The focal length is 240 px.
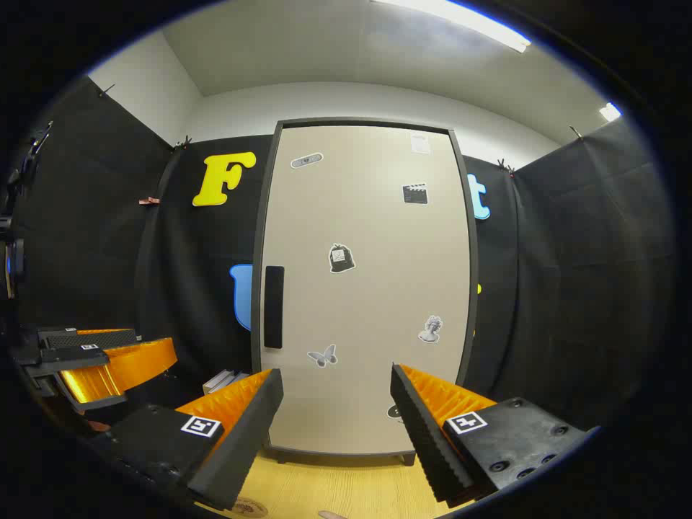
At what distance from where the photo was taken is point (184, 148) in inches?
35.02

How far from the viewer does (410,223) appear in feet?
1.20

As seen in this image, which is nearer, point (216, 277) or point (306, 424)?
point (306, 424)

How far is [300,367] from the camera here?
0.35 meters

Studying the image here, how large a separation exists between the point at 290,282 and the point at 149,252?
0.88 metres

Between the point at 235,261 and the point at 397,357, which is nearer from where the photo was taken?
the point at 397,357

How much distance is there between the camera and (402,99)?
114.9 cm

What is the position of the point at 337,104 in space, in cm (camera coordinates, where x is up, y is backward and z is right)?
(105.0, -109.0, -3.2)

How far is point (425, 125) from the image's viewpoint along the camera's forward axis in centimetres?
38.4

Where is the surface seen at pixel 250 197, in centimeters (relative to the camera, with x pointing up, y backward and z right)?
(30.3, -88.7, -40.1)

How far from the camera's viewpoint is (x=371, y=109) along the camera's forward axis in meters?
1.11

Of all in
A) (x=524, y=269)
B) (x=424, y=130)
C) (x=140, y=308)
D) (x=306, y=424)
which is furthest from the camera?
(x=524, y=269)

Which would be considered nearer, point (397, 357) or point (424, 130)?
point (397, 357)

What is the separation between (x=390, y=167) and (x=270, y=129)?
1000mm

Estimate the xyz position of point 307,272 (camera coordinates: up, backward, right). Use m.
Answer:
(-0.023, -0.368, -0.062)

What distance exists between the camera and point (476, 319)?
959 millimetres

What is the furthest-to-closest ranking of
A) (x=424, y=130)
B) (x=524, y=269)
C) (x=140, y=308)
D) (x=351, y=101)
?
(x=351, y=101)
(x=524, y=269)
(x=140, y=308)
(x=424, y=130)

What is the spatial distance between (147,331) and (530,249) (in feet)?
6.30

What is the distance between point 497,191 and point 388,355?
123.0 centimetres

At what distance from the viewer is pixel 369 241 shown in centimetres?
36.7

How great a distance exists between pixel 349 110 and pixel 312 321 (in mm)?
1329

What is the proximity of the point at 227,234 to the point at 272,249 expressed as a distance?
2.009ft

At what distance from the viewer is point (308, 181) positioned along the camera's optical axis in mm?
391
